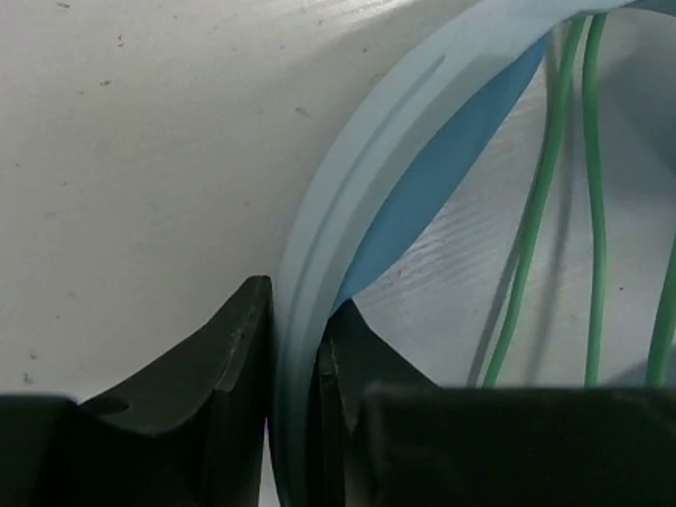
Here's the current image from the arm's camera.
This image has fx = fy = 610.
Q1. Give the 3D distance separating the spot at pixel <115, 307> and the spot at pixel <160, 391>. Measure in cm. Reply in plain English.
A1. Measured point to point, the spot at pixel <115, 307> and the spot at pixel <160, 391> are 8.2 cm apart.

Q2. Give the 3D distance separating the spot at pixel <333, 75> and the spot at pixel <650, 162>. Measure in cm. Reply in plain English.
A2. Measured point to point, the spot at pixel <333, 75> and the spot at pixel <650, 162> are 10.0 cm apart.

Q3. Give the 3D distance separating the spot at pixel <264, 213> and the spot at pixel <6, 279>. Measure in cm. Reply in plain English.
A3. Measured point to point, the spot at pixel <264, 213> and the spot at pixel <6, 279> are 6.5 cm apart.

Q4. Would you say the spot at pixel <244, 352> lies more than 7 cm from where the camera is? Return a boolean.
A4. True

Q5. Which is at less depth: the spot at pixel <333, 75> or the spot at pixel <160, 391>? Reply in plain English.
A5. Of the spot at pixel <333, 75> and the spot at pixel <160, 391>, the one in front from the camera's view is the spot at pixel <160, 391>.

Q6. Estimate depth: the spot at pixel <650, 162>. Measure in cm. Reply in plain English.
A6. Along the camera's viewing axis, the spot at pixel <650, 162> is 17.9 cm out.

